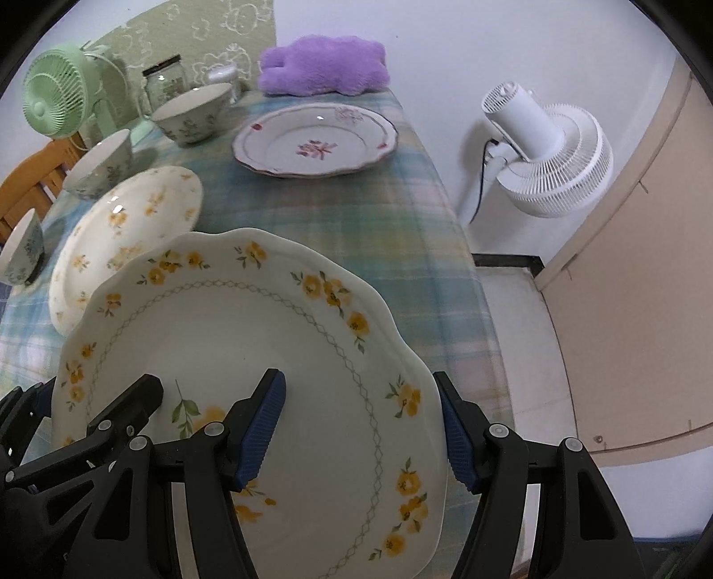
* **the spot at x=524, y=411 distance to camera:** 73.8 cm
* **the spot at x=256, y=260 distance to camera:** 10.4 cm
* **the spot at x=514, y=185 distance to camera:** 43.7 cm
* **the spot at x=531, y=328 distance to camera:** 87.6 cm
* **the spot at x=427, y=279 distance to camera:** 15.6 cm
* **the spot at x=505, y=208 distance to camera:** 72.4 cm
